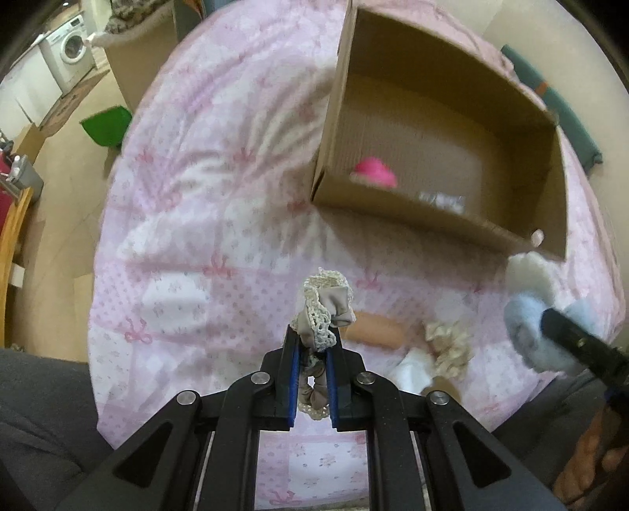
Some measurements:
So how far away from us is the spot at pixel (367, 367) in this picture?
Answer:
~18 centimetres
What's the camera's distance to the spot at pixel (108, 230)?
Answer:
~19 centimetres
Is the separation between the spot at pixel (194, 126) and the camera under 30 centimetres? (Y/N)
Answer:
Y
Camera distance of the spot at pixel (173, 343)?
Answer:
~16 centimetres
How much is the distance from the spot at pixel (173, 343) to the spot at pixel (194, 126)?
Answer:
~23 centimetres
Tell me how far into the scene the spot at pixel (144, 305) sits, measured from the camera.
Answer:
~16 centimetres
